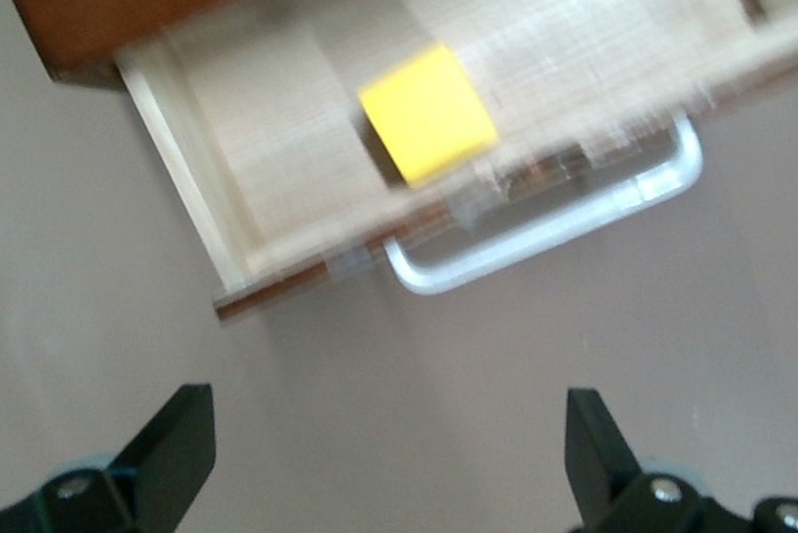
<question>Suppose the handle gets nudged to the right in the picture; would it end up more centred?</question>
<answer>no</answer>
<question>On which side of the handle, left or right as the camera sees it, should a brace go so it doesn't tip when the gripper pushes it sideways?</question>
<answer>right</answer>
